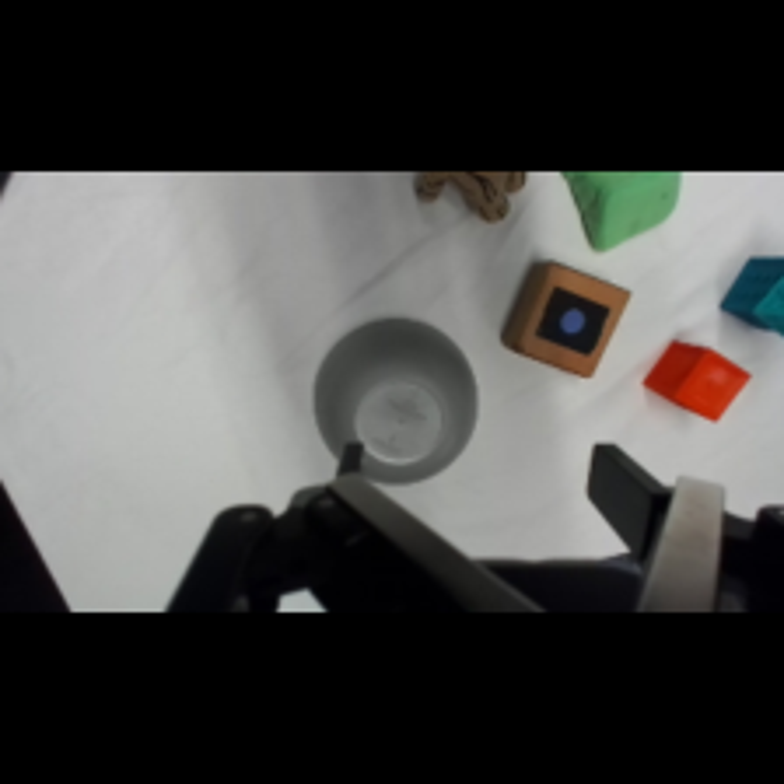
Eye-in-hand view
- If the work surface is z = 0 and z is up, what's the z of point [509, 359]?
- 0.0 inches.
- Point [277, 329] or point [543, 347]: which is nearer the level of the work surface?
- Point [277, 329].
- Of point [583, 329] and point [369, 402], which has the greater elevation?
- Point [369, 402].
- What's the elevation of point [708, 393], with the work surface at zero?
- 2.1 inches.
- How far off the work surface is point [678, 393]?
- 1.9 inches.
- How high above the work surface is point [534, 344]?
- 1.5 inches.
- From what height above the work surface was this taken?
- 17.3 inches.
